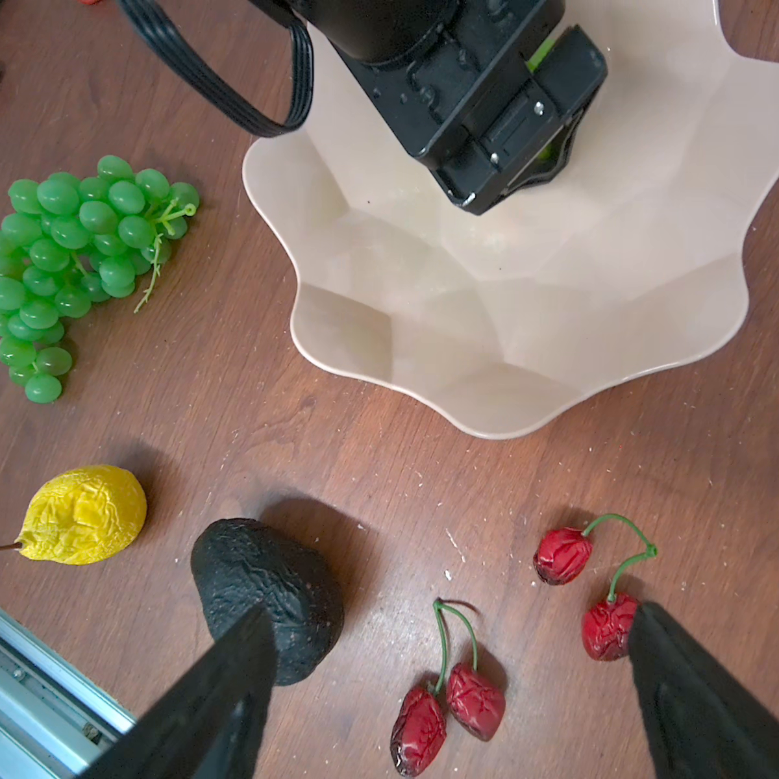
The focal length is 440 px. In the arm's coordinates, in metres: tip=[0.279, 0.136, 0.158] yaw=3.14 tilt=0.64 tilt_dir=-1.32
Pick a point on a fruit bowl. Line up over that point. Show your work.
Fruit bowl: at (505, 312)
Where the gripper would land: (500, 518)
Offset right in the image ≈ 0.006 m
Offset up in the image ≈ 0.107 m
Image right, in the arm's axes = (cos(yaw), sin(yaw)) = (cos(3.14), sin(3.14)) = (-1.000, 0.002)
Image up, in the arm's axes = (-sin(yaw), cos(yaw)) = (-0.002, -1.000)
Move = offset right × image right + offset up × image up = 0.006 × (-1.000, 0.002) + 0.107 × (-0.002, -1.000) = (-0.006, -0.107) m
Target = tip + move = (0.279, 0.136) + (-0.006, -0.107) = (0.273, 0.029) m
Distance to move = √((-0.006)² + (-0.107)²) = 0.107 m
Lined up before the move (within 0.02 m)? 0.107 ≥ 0.02, so no
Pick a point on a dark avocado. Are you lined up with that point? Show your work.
Dark avocado: at (254, 566)
Where the gripper would land: (500, 518)
Offset right in the image ≈ -0.119 m
Offset up in the image ≈ -0.017 m
Image right, in the arm's axes = (cos(yaw), sin(yaw)) = (cos(3.14), sin(3.14)) = (-1.000, 0.002)
Image up, in the arm's axes = (-sin(yaw), cos(yaw)) = (-0.002, -1.000)
Move = offset right × image right + offset up × image up = -0.119 × (-1.000, 0.002) + (-0.017) × (-0.002, -1.000) = (0.119, 0.017) m
Target = tip + move = (0.279, 0.136) + (0.119, 0.017) = (0.398, 0.153) m
Distance to move = √(0.119² + 0.017²) = 0.120 m
Lined up (within 0.02 m)? 0.120 ≥ 0.02, so no
